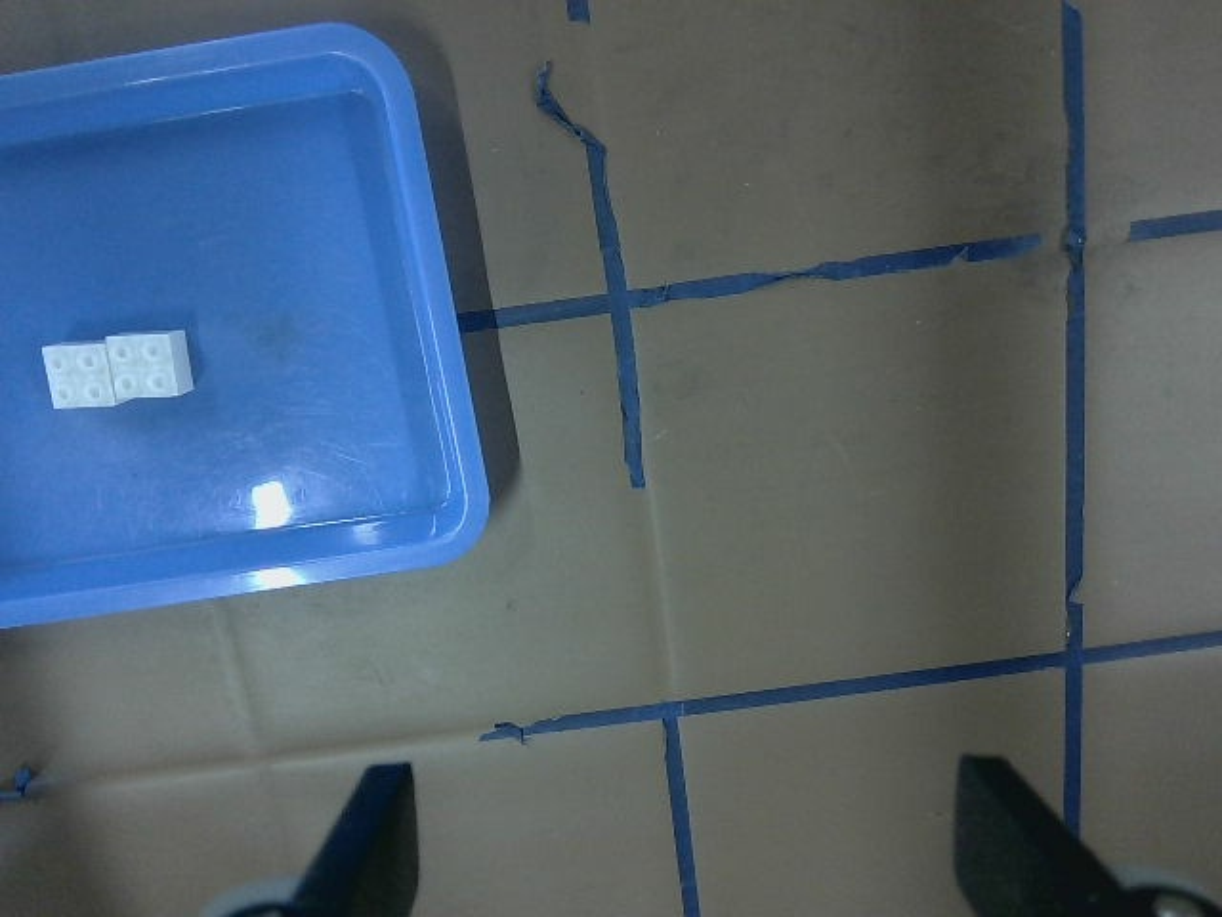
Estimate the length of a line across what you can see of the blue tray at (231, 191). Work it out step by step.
True size ≈ 26.5 cm
Opposite edges: (171, 50), (248, 591)
Size in pixels = √((248 - 171)² + (591 - 50)²) = 546 px
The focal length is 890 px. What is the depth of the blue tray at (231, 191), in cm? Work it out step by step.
Depth = focal length · true size / size in pixels = 890 · 26.5 / 546 = 43.2 cm
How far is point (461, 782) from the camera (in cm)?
53.4
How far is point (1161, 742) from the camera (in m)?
0.534
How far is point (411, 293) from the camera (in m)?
0.456
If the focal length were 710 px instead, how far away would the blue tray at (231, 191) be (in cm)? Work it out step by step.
Depth = focal length · true size / size in pixels = 710 · 26.5 / 546 = 34.5 cm
